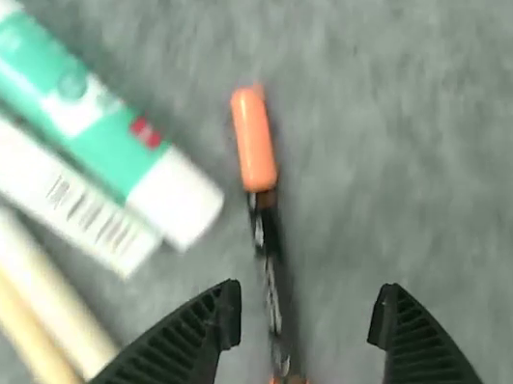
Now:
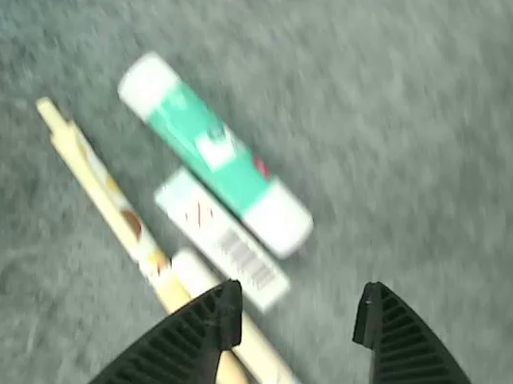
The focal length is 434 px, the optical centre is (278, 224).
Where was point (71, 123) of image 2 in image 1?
out of view
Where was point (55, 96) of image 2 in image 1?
out of view
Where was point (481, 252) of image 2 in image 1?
[392, 278]
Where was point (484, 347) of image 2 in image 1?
out of view
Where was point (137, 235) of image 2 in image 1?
out of view
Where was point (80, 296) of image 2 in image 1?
out of view
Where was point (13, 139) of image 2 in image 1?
out of view
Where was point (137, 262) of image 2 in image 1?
out of view
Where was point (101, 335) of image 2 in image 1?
out of view
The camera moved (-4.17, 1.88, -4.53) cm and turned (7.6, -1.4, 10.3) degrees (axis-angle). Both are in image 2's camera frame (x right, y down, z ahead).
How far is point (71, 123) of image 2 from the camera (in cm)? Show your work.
Same point in image 1: out of view, so can't triangulate
Depth by eye ≈ 16.7 cm
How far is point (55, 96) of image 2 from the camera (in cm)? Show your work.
Same point in image 1: out of view, so can't triangulate
Depth by eye ≈ 16.7 cm
